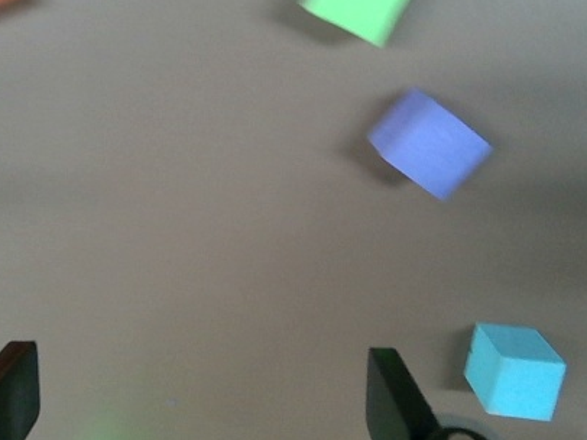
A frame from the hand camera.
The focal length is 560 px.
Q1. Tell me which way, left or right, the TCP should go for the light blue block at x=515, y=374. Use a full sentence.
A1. In this image, the light blue block at x=515, y=374 sits on the gripper's right.

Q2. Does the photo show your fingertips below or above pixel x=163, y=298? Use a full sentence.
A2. The fingertips appear below pixel x=163, y=298 in the photo.

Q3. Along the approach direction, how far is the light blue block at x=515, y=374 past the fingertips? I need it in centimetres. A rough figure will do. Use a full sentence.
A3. Moving straight along its axis, the tool tip reaches the level of the light blue block at x=515, y=374 after 32 cm.

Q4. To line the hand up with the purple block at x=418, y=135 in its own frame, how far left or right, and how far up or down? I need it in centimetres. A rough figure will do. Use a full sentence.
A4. The in-plane displacement from the gripper axis to the purple block at x=418, y=135 amounts to 15 cm right and 6 cm up.

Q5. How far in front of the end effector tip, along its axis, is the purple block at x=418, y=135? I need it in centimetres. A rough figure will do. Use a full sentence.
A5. Depth-wise, along the approach, the purple block at x=418, y=135 lies in front of the fingers by 27 cm.

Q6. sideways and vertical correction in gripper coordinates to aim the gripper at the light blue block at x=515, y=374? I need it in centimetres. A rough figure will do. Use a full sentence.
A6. The in-plane displacement from the gripper axis to the light blue block at x=515, y=374 amounts to 26 cm right and 15 cm down.

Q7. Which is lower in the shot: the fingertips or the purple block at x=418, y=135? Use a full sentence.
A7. In the shot, the fingertips appear lower than the purple block at x=418, y=135.

